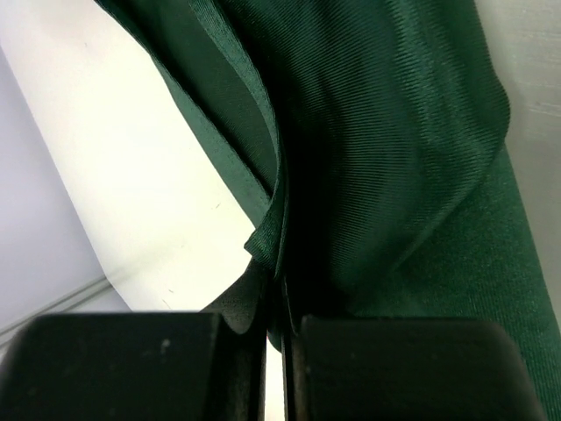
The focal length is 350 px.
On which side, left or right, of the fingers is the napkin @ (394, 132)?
right
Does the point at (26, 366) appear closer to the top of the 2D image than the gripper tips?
no
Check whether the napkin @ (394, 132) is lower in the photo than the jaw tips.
no
